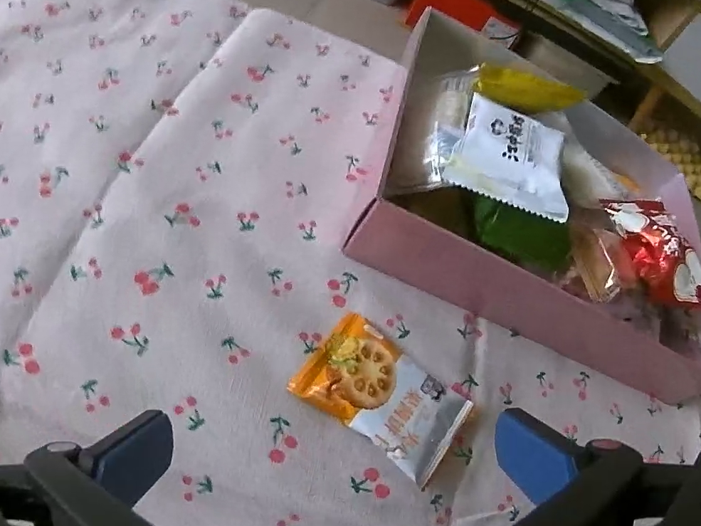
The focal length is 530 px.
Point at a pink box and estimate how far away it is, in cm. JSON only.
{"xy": [391, 240], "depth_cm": 24.0}
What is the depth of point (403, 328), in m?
0.250
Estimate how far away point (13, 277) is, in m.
0.200
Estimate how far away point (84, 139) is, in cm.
24.4
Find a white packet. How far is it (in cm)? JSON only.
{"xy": [506, 156], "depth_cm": 24.6}
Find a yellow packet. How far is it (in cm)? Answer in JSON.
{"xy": [359, 379], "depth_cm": 22.0}
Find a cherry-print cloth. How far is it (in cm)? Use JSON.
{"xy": [82, 211], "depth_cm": 22.6}
